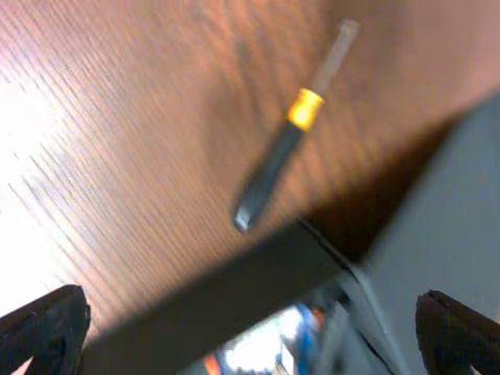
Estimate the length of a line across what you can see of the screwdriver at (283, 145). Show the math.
Actual size: about 15.2 cm
Opposite edges: (237, 227), (354, 22)
Size in pixels = sqrt((354 - 237)^2 + (227 - 22)^2) = 236 px
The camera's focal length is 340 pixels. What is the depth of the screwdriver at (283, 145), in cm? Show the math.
Distance = focal length * actual size / size in pixels = 340 * 15.2 / 236 = 21.9 cm
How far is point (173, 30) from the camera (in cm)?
18.8
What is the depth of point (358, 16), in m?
0.214
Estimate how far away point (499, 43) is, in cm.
24.8
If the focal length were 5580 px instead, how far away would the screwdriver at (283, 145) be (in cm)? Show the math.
Distance = focal length * actual size / size in pixels = 5580 * 15.2 / 236 = 359.4 cm
